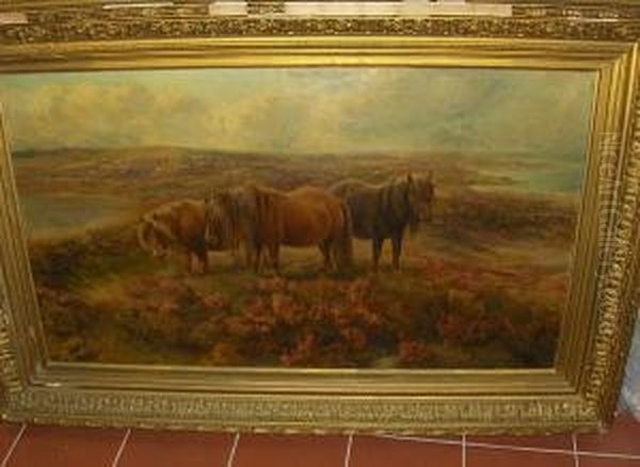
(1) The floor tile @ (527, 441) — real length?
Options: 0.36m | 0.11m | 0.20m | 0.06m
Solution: 0.20m
